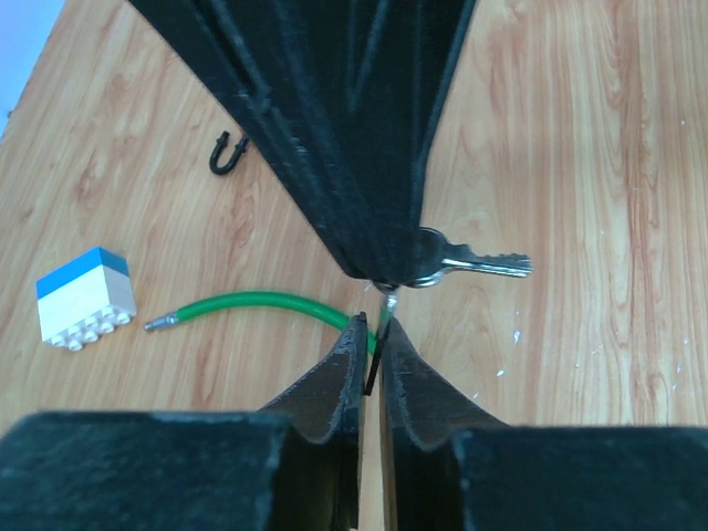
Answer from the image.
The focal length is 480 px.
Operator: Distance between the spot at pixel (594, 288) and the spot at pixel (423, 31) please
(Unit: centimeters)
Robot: They're about 25.6 centimeters apart.
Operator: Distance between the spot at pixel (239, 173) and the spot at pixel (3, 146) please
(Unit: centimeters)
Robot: They're about 31.5 centimeters apart.
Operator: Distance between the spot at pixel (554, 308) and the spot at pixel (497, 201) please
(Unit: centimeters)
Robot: They're about 8.8 centimeters apart.
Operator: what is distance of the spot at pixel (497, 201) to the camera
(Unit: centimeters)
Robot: Maybe 34.3 centimeters.
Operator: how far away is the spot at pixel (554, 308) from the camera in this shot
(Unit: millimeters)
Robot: The camera is 304 millimeters from the spot at pixel (554, 308).
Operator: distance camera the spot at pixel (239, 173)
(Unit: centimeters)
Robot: It's about 42.9 centimeters away.
